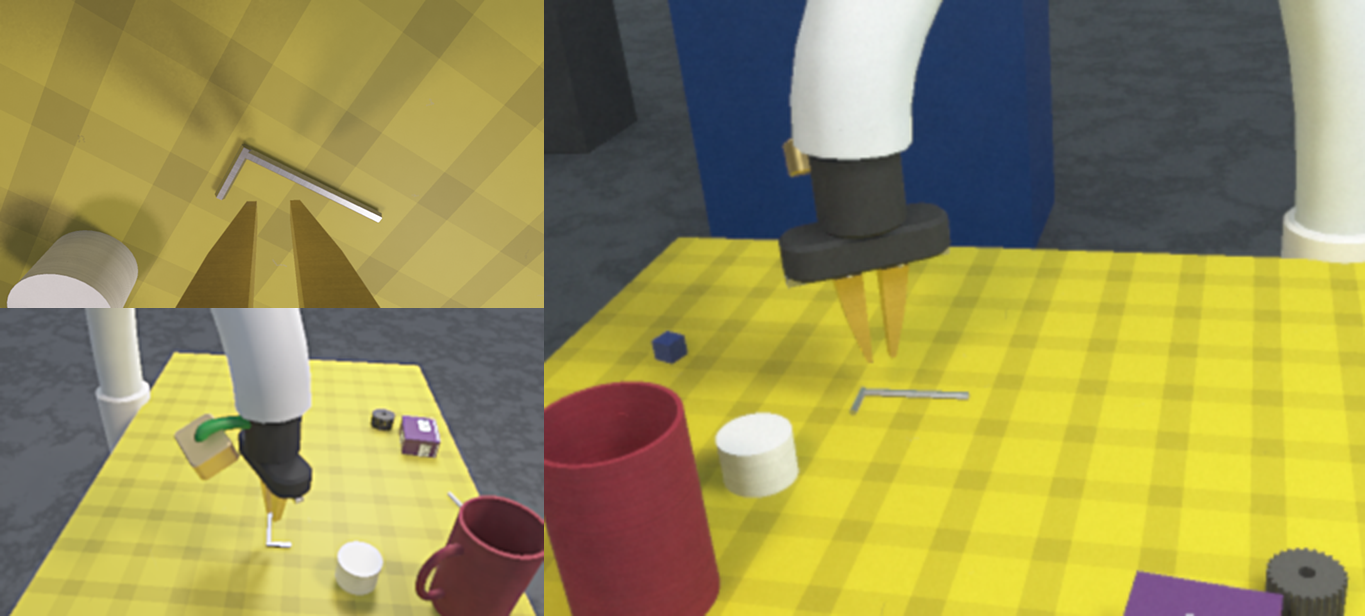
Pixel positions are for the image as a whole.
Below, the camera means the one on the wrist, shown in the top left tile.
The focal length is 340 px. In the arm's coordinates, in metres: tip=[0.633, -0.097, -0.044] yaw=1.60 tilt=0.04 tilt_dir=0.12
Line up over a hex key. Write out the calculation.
Hex key: pixel (290, 175)
Where the gripper would land: (272, 172)
Error right in the picture ≈ 0.008 m
Error up in the picture ≈ 0.001 m
Picture right, in the arm's axes = (cos(yaw), sin(yaw)) = (cos(1.60), sin(1.60)) = (-0.029, 1.000)
Picture up, in the arm's axes = (-sin(yaw), cos(yaw)) = (-1.000, -0.029)
Move = error right × picture right + error up × picture up = 0.008 × (-0.029, 1.000) + 0.001 × (-1.000, -0.029) = (-0.001, 0.008) m
New position = tip + move = (0.633, -0.097) + (-0.001, 0.008) = (0.632, -0.089) m
Length of the move = √((-0.001)² + 0.008²) = 0.008 m
Lined up before the move (within 0.02 m)? 0.008 < 0.02, so yes
